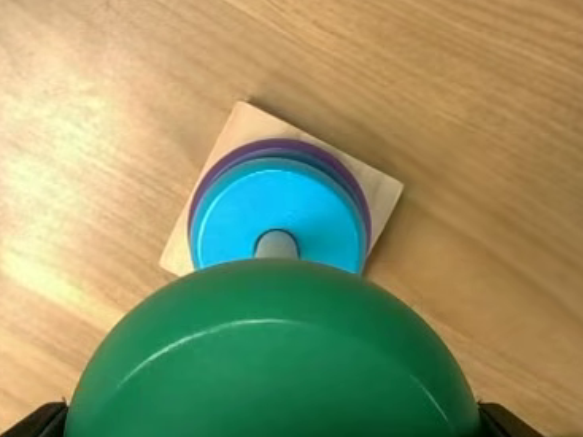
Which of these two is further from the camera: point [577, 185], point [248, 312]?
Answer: Point [577, 185].
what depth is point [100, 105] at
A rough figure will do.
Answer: 29 centimetres.
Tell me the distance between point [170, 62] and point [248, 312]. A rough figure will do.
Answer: 23 centimetres.
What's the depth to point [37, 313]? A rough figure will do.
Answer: 30 centimetres.
